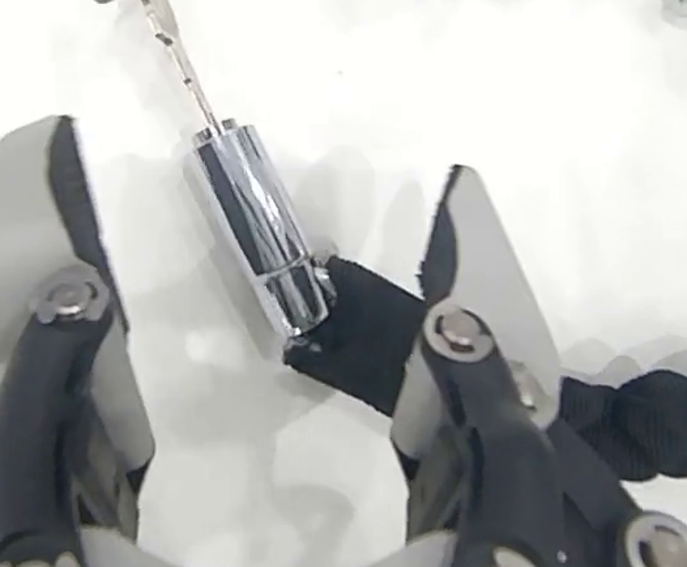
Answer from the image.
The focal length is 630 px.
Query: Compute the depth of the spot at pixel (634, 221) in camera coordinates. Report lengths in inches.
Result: Depth: 7.2 in.
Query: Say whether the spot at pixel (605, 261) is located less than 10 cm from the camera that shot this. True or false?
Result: False
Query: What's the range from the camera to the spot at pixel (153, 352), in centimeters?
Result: Its depth is about 15.2 cm.
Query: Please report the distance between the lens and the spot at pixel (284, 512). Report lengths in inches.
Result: Looks like 6.4 in.
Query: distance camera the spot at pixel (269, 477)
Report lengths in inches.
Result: Looks like 6.3 in.
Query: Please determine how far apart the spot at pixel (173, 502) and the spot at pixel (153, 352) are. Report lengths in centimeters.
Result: About 3.6 cm apart.
